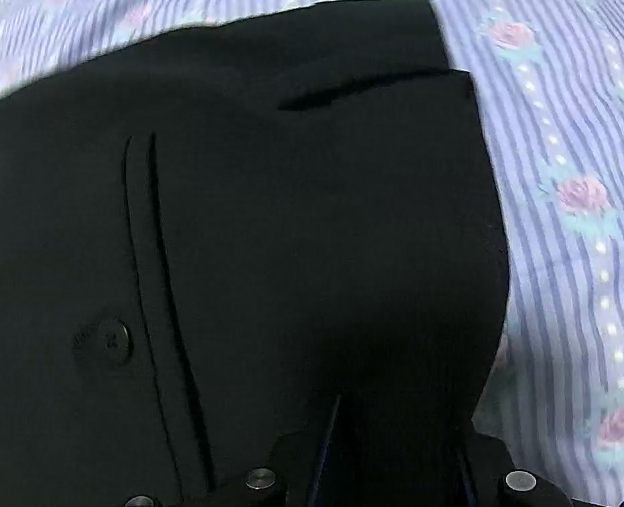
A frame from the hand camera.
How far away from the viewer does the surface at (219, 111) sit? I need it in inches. 5.5 inches
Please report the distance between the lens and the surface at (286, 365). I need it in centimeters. 11.1 centimeters
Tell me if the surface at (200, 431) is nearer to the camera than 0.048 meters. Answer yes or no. no
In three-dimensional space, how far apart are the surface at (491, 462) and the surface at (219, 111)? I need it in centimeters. 13.6 centimeters
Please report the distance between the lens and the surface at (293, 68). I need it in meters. 0.141 meters
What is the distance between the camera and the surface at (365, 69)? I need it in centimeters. 13.7 centimeters
